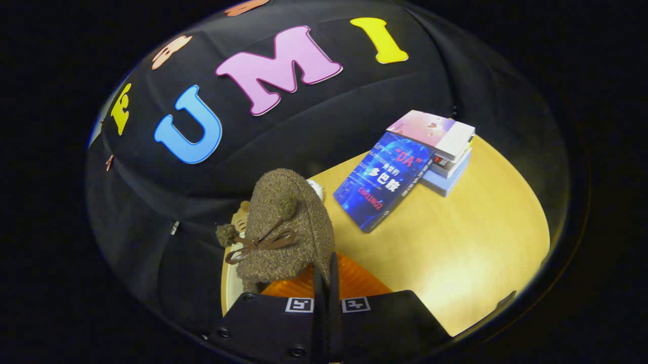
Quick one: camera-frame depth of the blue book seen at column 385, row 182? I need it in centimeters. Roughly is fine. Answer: That's 38 cm.
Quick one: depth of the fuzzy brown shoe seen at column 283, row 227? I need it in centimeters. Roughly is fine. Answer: That's 11 cm.
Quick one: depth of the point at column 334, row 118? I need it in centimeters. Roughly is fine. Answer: That's 56 cm.
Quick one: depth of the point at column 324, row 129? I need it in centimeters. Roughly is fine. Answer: That's 58 cm.
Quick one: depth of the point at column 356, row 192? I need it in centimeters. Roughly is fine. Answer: That's 43 cm.
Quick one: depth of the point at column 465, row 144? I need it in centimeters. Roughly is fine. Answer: That's 29 cm.
